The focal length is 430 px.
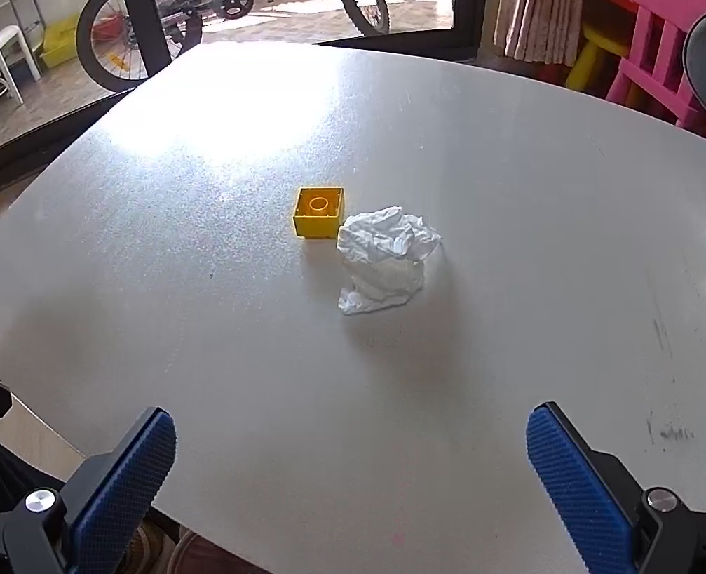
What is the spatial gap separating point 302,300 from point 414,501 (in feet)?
0.460

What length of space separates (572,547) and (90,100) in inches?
80.37

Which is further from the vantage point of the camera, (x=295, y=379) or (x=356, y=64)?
(x=356, y=64)

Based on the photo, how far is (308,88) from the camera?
0.446 metres

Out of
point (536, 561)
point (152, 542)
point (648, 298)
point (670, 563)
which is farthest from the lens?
point (152, 542)

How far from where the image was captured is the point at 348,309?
0.263 meters

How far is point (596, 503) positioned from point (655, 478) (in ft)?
0.588

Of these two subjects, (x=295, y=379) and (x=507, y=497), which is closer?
(x=507, y=497)

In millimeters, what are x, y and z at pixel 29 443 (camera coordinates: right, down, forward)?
(-666, 321, 659)

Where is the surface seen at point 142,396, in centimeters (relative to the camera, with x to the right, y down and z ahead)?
(-12.9, 6.7, 23.6)

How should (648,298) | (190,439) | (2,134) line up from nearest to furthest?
(190,439) → (648,298) → (2,134)

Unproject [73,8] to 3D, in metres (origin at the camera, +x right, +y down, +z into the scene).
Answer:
(-1.816, -1.830, 1.932)

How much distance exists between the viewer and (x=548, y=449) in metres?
0.096

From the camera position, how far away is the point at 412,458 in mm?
209

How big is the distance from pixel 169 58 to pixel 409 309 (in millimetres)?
1308

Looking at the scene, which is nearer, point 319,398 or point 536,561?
point 536,561

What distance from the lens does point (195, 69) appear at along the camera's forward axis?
518 millimetres

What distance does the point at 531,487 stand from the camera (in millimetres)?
194

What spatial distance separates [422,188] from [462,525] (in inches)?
9.61

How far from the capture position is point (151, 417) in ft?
0.323

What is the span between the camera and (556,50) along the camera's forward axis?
1.125m

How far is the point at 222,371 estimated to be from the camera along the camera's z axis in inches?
9.67

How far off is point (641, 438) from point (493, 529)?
4.14 inches
